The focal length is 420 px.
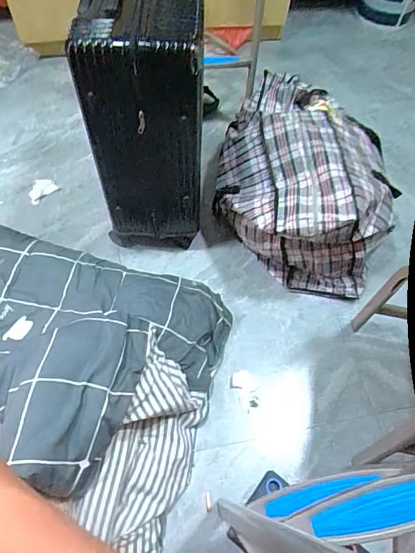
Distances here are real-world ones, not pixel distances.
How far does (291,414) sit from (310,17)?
6.176ft

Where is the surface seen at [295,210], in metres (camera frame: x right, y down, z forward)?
(0.213, -0.160, 1.019)

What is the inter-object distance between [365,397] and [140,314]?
0.612 m

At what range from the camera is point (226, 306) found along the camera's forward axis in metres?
1.185

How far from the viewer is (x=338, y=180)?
104.2cm

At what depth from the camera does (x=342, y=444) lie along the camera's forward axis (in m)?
1.018

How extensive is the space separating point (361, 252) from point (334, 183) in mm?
229

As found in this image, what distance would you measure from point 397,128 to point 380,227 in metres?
0.760

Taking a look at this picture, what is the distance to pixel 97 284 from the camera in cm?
107.7

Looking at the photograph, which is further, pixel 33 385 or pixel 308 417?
pixel 308 417

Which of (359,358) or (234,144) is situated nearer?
(359,358)

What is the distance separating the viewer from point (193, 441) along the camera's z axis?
1.000 m

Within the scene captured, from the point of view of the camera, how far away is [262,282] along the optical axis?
1.243 metres

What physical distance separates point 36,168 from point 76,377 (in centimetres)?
86.7

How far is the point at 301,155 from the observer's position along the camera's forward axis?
1.116m

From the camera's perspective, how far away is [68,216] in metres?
1.338

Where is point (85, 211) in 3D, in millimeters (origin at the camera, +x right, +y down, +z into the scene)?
(-392, -209, 1347)

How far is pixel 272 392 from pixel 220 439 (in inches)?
7.06

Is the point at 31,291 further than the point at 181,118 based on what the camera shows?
Yes

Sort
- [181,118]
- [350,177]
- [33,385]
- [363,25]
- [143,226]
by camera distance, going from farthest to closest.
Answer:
[363,25]
[143,226]
[350,177]
[181,118]
[33,385]

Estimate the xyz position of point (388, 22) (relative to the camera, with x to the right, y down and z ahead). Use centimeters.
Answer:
(84.2, -118.4, 195.9)

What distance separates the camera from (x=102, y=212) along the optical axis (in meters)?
1.331

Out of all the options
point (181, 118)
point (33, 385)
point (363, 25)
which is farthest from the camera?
point (363, 25)
